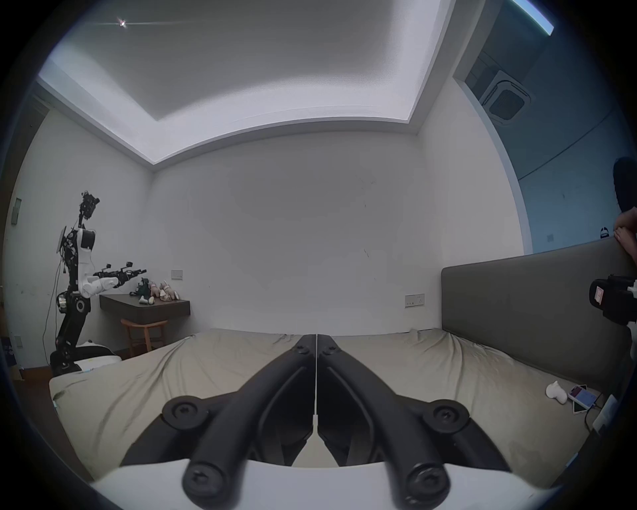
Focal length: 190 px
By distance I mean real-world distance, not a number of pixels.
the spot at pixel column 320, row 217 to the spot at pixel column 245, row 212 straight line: 2 feet
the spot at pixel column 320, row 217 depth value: 5 feet
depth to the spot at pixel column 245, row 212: 5 feet
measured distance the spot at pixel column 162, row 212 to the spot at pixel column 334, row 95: 7 feet
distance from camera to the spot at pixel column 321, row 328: 5 feet
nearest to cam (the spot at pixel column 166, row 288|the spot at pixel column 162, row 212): The spot at pixel column 166, row 288
